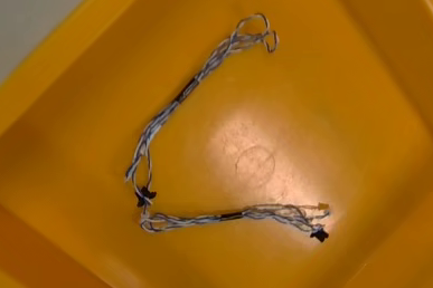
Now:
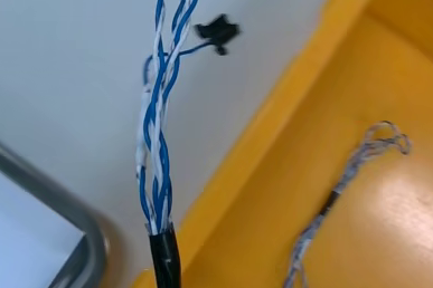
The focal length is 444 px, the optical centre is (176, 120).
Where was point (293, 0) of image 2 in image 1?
out of view
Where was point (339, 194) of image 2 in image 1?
[198, 83]
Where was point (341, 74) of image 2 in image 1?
out of view
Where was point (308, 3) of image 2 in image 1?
out of view
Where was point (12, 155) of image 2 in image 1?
out of view
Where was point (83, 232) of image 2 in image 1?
out of view
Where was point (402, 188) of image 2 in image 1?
[259, 88]
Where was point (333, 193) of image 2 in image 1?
[194, 81]
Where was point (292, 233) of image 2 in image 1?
[144, 117]
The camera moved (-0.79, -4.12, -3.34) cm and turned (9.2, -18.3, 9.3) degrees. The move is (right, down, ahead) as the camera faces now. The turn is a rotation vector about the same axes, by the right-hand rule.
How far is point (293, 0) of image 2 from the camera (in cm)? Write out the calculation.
In image 1: out of view, so can't triangulate
Estimated depth ≈ 31.6 cm
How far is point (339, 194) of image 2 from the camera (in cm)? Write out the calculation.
In image 1: (198, 83)
Lens distortion: small
Corrected for the turn = (198, 83) rotated by (-9.2, 18.3, -9.3) degrees = (346, 139)
Shift in y = 139 - 194 = -55 px
Pixels from centre = 139 - 120 = 19 px
Depth = (focal length * move down - pixels from centre * move ahead) / shift = (444 * (-4.12) - 19 * (-3.34)) / (-55) = (-1829.28 - (-63.46)) / (-55) = -1765.82 / (-55) = 32.1 cm
